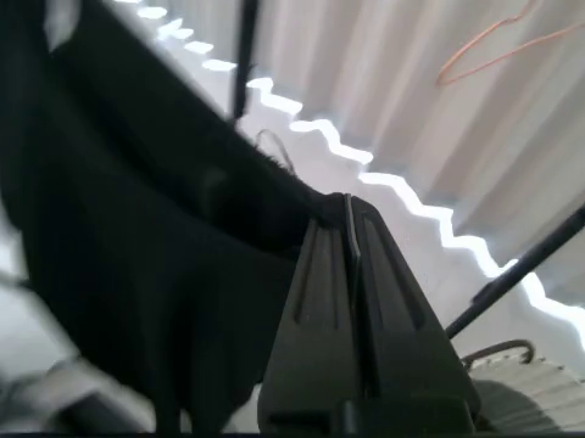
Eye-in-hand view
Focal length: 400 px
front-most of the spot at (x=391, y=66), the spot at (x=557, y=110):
spot at (x=557, y=110)
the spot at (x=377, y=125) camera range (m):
1.4
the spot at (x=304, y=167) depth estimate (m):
1.6
